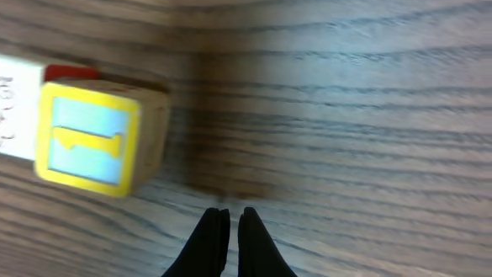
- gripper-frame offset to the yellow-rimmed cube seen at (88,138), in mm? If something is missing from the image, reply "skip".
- Left 38 millimetres, up 35 millimetres, back 2 millimetres
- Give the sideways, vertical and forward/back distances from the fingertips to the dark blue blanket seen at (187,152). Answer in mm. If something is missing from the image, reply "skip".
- skip
